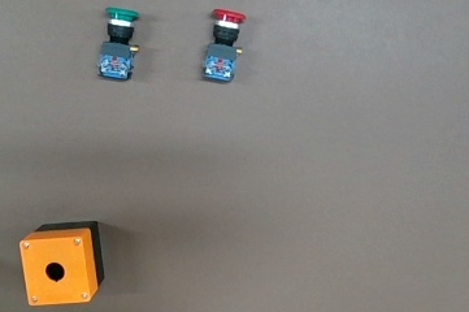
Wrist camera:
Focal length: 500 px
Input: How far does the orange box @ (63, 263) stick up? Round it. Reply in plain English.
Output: It's 6 centimetres tall.
